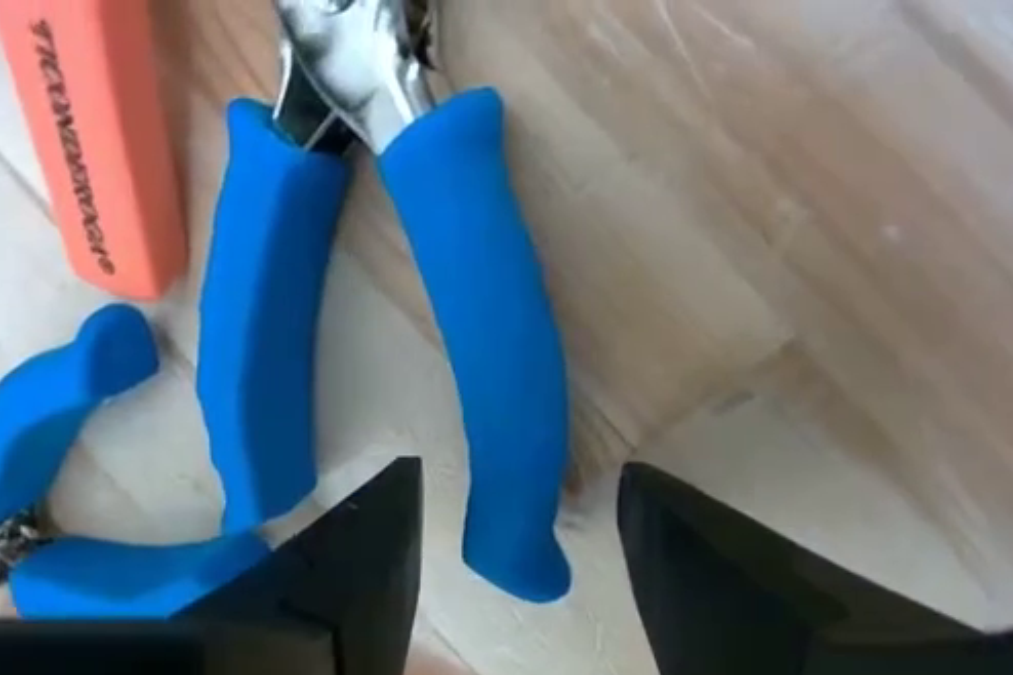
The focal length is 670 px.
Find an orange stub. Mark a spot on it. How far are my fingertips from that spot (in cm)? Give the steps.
Where the fingertips would meet: pixel (524, 484), depth ~ 10.9 cm
Orange stub: pixel (78, 42), depth ~ 9.5 cm
Ahead = object depth - fingertip depth = 9.5 - 10.9 = -1.4 cm
Right of the fingertips ~ -6.6 cm
Down from the fingertips ~ -6.6 cm
Distance = sqrt(ahead**2 + right**2 + down**2) = sqrt((-1.4)**2 + (-6.6)**2 + (-6.6)**2) = 9.4 cm
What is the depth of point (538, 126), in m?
0.091
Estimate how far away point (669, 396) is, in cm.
9.7
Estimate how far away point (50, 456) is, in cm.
14.5
